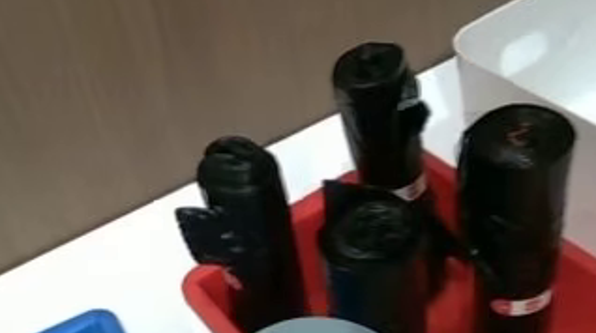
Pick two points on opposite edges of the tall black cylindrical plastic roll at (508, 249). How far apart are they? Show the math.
Actual size ≈ 4.2 cm
Edge pixels: (467, 244), (558, 256)
Size in the image = √((558 − 467)² + (256 − 244)²) = 92 px
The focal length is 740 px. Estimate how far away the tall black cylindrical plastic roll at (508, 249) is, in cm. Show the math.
Depth = focal length × actual size ÷ size in the image = 740 × 4.2 ÷ 92 = 33.8 cm
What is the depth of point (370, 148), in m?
0.39
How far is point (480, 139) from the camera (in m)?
0.32
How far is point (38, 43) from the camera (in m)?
0.48
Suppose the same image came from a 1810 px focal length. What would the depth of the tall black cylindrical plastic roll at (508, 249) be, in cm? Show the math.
Depth = focal length × actual size ÷ size in the image = 1810 × 4.2 ÷ 92 = 82.6 cm
